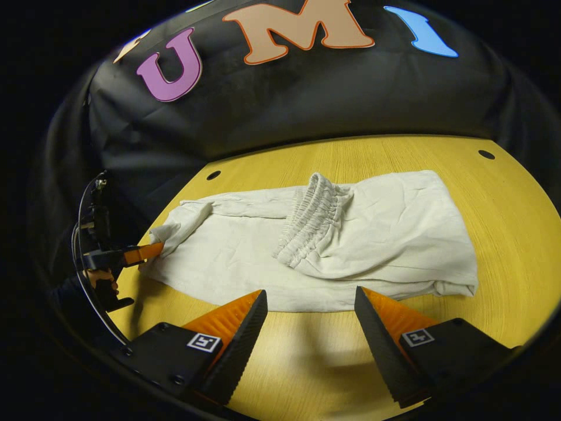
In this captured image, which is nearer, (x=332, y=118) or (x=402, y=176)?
(x=402, y=176)

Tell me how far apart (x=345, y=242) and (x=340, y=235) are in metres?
0.022

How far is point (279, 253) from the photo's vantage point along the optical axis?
0.223 metres

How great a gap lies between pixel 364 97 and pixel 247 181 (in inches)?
16.43

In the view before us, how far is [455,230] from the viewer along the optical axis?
0.144 m

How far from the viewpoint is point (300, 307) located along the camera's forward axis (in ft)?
0.627

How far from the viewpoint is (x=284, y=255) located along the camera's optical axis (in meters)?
0.219

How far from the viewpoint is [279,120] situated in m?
0.512

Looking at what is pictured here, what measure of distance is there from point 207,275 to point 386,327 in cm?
28.0

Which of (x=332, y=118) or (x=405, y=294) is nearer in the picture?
(x=405, y=294)

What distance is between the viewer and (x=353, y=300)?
0.547 ft

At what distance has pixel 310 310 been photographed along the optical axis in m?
0.185

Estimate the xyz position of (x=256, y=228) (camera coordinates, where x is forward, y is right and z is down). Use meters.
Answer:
(0.323, -0.043, 0.036)

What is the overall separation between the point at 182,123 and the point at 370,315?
0.724 meters

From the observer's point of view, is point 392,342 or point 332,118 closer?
point 392,342

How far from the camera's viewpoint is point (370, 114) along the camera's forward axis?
0.420m

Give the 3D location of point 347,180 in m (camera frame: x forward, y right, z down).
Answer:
(0.352, 0.132, -0.068)

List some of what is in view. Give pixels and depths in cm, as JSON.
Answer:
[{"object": "trousers", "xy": [376, 245], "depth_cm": 17.9}]
